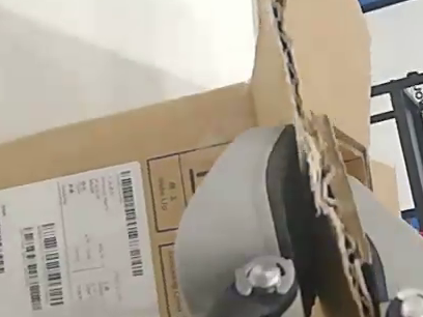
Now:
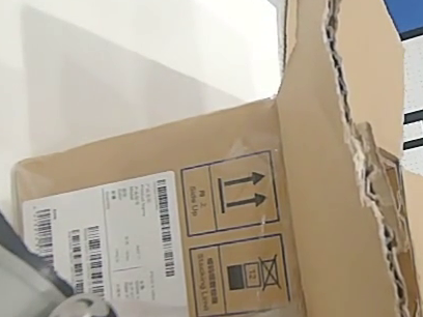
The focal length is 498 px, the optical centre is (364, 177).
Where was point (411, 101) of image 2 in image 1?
[378, 74]
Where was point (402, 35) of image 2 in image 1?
[366, 7]
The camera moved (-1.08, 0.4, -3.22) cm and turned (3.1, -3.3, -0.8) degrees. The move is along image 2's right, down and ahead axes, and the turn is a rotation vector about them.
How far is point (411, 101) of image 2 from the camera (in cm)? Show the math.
In image 1: (378, 74)
Lens distortion: small
With the camera's turn undone = (378, 74) rotated by (-3.1, 3.3, 0.8) degrees = (408, 102)
Parallax in x = 408 − 411 = -3 px, too small to triangulate
Depth by eye ≈ 350.5 cm
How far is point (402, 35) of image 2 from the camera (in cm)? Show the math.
In image 1: (366, 7)
Lens distortion: small
With the camera's turn undone = (366, 7) rotated by (-3.1, 3.3, 0.8) degrees = (397, 37)
Parallax in x = 397 − 402 = -5 px, too small to triangulate
Depth by eye ≈ 352.7 cm
